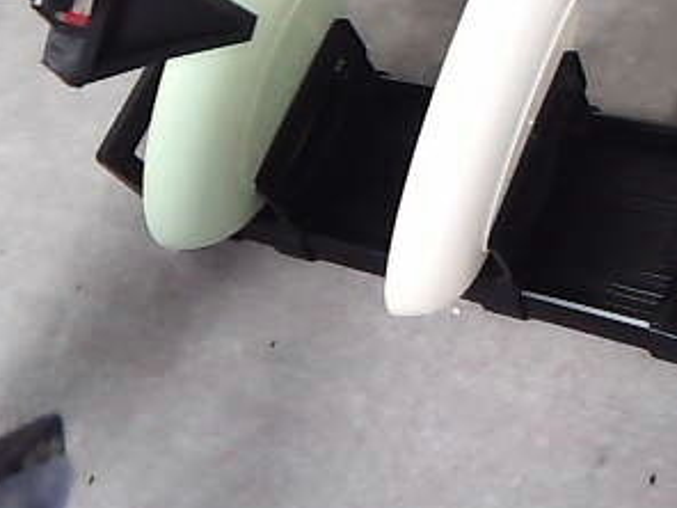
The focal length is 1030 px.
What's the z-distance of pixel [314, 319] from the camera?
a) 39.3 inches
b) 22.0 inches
b

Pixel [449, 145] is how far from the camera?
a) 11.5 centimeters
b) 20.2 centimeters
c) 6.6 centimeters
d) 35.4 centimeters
d

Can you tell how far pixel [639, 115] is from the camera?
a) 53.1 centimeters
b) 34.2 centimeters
a

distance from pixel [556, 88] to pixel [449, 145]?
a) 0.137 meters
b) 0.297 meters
a

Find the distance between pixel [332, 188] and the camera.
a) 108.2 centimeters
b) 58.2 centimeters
b

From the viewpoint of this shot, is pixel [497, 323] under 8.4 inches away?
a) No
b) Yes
a

